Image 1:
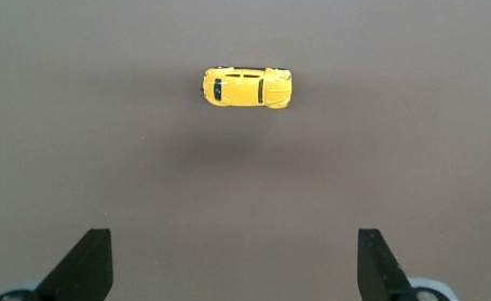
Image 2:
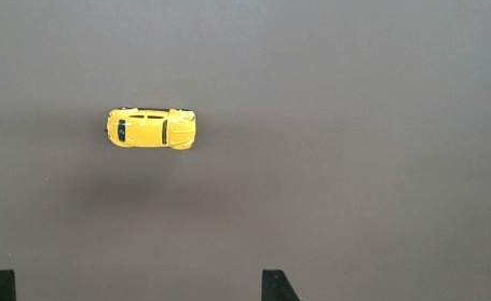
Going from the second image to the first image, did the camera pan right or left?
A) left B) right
A
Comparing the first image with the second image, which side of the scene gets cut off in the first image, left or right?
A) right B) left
A
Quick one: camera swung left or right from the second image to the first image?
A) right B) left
B
